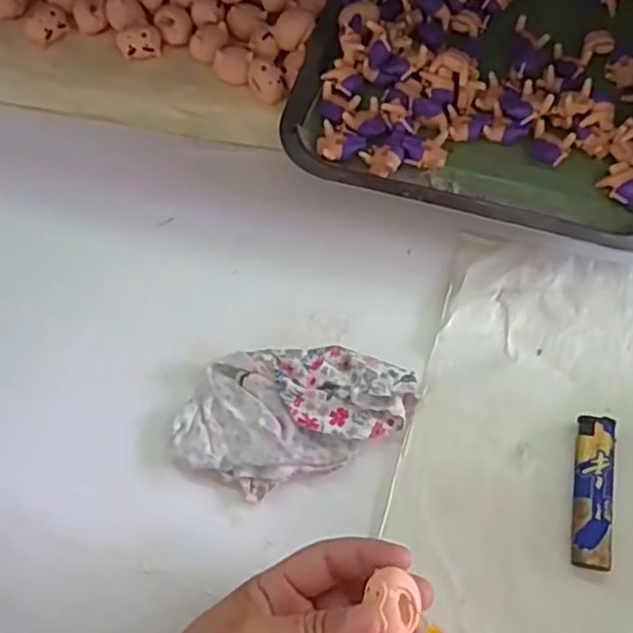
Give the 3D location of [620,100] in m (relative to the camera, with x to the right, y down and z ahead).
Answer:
(0.212, -0.151, 0.468)

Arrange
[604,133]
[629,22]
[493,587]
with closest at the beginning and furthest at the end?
1. [493,587]
2. [604,133]
3. [629,22]

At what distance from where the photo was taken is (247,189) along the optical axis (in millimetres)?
458

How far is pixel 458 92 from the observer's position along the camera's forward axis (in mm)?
457

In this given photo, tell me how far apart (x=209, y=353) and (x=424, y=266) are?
0.147 m

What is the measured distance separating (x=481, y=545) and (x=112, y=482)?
0.668 ft

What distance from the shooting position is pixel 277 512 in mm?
374

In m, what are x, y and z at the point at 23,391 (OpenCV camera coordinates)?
(-0.172, 0.044, 0.401)

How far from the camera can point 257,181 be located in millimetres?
459

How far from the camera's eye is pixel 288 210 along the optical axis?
0.452 meters

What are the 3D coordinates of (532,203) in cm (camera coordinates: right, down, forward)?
(14.1, -7.4, 43.9)

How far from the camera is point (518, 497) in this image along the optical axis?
37.3 cm

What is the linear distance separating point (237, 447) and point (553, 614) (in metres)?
0.187

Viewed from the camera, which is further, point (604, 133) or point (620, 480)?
point (604, 133)

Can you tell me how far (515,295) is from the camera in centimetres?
42.2

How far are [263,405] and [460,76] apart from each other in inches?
10.07

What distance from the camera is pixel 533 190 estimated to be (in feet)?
1.450

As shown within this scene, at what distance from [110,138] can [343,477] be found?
28.5 centimetres

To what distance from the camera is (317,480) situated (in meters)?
0.380

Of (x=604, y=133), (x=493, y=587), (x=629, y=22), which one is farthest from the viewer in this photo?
(x=629, y=22)

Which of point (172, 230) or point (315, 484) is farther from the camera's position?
point (172, 230)

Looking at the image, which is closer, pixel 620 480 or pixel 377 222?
pixel 620 480

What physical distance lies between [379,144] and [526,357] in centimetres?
16.5
